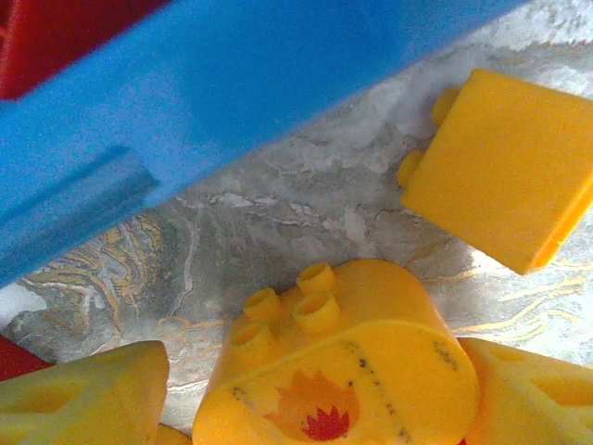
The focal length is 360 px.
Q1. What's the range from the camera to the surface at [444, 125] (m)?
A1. 0.076

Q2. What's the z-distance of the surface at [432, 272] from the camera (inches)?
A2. 3.9

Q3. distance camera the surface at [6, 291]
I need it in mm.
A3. 105

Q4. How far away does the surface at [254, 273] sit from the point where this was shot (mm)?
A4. 101

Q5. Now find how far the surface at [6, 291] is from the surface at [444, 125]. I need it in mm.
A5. 126

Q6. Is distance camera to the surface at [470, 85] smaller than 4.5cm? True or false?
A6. False

